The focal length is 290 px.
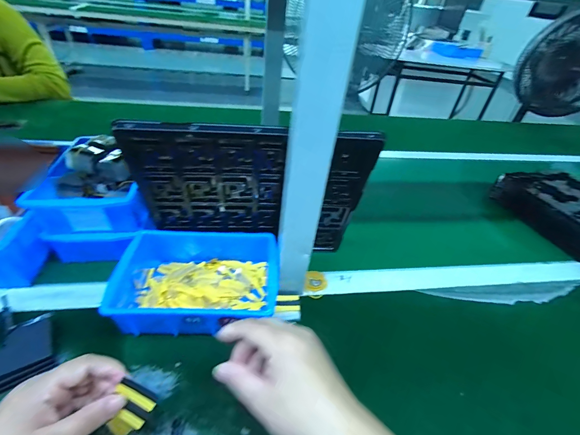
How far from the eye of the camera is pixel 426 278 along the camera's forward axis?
0.484 m

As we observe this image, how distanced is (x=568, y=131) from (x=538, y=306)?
1.539m

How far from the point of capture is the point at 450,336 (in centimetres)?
40.2

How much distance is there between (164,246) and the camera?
0.437 metres

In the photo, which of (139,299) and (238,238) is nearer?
(139,299)

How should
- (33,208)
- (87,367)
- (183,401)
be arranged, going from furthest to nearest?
1. (33,208)
2. (183,401)
3. (87,367)

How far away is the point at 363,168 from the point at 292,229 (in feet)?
0.393

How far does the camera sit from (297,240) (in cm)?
36.4

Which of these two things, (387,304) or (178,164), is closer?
(178,164)

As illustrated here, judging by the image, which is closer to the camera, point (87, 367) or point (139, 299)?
point (87, 367)

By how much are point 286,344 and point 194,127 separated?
0.229 m

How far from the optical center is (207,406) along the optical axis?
31.2 centimetres

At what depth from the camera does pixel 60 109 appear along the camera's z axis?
0.867 meters

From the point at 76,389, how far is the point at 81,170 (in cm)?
34.3

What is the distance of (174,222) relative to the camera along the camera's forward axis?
425 mm

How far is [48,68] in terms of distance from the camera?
959 mm

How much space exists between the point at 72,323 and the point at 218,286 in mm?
180

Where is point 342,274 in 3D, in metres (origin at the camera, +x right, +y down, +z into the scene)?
(0.086, 0.094, 0.474)

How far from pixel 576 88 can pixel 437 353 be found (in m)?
1.402

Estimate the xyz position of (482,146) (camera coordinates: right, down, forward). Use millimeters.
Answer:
(761, -281, 1137)

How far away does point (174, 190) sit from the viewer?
37.4 centimetres

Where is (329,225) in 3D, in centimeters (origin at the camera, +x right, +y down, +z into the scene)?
(6.2, 1.2, 45.1)

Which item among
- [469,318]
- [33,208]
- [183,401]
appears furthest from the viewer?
[469,318]
